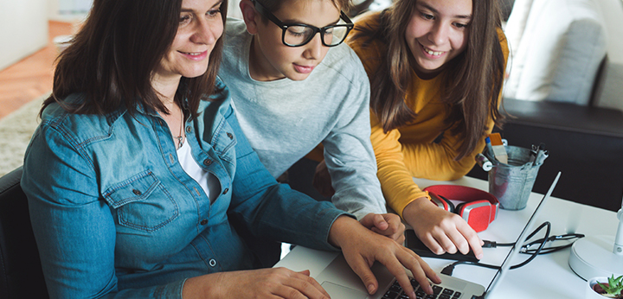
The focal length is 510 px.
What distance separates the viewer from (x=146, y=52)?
0.79 metres

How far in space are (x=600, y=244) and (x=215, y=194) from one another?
730 millimetres

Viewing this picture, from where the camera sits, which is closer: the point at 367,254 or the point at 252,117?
the point at 367,254

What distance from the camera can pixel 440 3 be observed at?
1.18m

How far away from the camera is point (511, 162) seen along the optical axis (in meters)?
1.17

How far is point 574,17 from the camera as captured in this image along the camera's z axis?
7.18ft

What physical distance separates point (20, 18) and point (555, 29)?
14.3 feet

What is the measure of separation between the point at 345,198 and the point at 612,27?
199 centimetres

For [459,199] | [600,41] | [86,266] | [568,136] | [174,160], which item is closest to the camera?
[86,266]

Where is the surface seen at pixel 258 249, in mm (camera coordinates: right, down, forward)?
(-118, 223, 1128)

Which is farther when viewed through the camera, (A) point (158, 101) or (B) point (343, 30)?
(B) point (343, 30)

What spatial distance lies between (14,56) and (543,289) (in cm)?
483

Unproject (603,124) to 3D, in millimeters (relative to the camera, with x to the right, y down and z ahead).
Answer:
(1048, -88, 1817)

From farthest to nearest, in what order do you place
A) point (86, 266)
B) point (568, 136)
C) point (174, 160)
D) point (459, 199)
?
point (568, 136), point (459, 199), point (174, 160), point (86, 266)

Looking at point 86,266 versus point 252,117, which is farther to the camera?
point 252,117

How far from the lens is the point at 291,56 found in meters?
1.07

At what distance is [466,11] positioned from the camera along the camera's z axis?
3.87 feet

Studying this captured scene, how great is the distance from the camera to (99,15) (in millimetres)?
791

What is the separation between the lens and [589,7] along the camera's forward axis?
7.88 ft

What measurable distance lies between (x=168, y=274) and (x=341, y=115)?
0.56 meters

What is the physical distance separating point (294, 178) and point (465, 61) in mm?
862

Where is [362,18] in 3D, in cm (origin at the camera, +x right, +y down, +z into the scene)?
(15, -38, 147)

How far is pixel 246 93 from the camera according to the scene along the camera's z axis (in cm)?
121
